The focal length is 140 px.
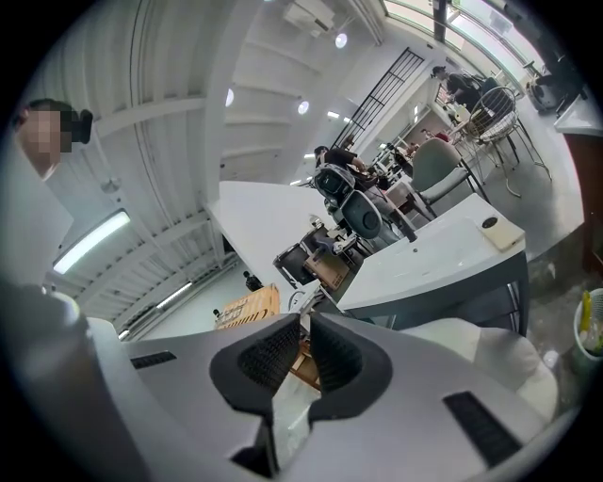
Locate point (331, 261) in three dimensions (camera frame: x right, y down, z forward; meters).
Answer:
(0.485, 0.389, 2.548)

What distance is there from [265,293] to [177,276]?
437.9 centimetres

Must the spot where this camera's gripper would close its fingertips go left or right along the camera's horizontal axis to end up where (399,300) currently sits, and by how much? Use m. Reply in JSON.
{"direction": "right", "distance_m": 0.374}

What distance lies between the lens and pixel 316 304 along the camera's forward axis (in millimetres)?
2386

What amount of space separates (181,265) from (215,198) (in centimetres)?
238.1

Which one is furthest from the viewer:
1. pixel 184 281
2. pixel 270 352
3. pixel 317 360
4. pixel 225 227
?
pixel 184 281

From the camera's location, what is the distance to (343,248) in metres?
2.25

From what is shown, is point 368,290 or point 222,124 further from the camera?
point 222,124

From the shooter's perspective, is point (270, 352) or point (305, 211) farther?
point (305, 211)

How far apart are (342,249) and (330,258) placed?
410 millimetres

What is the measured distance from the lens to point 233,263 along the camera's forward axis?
14.641 ft

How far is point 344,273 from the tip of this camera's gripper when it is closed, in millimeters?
2593

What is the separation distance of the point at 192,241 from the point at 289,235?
7.400 feet

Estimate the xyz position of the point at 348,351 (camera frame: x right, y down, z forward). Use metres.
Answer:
(0.024, 0.061, 0.064)

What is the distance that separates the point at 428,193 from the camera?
3.467 ft

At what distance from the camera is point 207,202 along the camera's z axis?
2.03 metres

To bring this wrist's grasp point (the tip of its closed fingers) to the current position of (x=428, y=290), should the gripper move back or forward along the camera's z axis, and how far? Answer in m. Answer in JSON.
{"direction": "forward", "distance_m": 0.263}

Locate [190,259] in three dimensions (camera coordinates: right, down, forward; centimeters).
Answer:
(-303.4, 51.8, 317.9)

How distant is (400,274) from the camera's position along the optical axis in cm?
52.9

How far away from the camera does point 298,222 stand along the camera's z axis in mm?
3421

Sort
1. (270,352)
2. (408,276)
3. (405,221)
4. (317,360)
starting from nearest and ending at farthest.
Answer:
(270,352) → (317,360) → (408,276) → (405,221)

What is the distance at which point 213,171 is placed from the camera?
1.64 m

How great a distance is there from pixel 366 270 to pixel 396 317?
366mm

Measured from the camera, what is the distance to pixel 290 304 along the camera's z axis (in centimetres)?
157.7

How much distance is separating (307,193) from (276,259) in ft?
9.58

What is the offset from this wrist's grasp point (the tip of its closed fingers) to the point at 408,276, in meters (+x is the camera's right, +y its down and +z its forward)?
(0.415, 0.090, 0.371)

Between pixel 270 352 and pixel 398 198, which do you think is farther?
pixel 398 198
